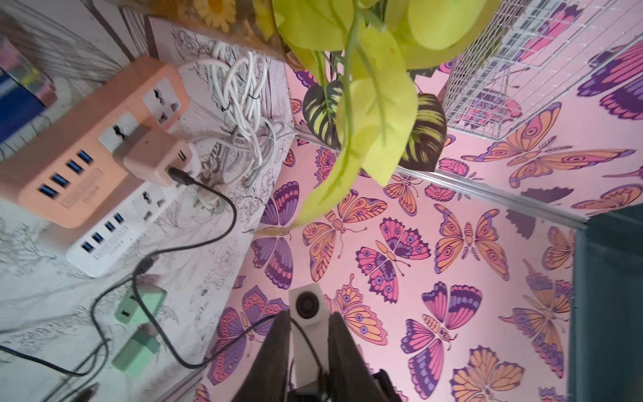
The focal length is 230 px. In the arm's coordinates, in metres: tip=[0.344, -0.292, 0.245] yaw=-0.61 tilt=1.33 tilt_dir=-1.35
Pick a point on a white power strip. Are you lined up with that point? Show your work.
White power strip: at (92, 245)
Where the gripper would land, going straight down: left of the picture
Gap right in the picture ≈ -0.014 m (measured in the arm's xy plane; from this camera angle, the point appears right of the landing spot)
Gap up in the picture ≈ -0.092 m
Picture right, in the arm's axes = (cos(yaw), sin(yaw)) = (cos(-0.61), sin(-0.61)) = (0.820, -0.573)
Picture up, in the arm's axes = (-sin(yaw), cos(yaw)) = (0.573, 0.820)
Move = gap right × picture right + gap up × picture up = -0.014 × (0.820, -0.573) + (-0.092) × (0.573, 0.820) = (-0.064, -0.067) m
Target = tip + move = (0.344, -0.292) + (-0.064, -0.067) = (0.280, -0.359) m
Distance to move = √((-0.064)² + (-0.067)²) = 0.093 m
Lined up (within 0.02 m)? 0.093 ≥ 0.02, so no
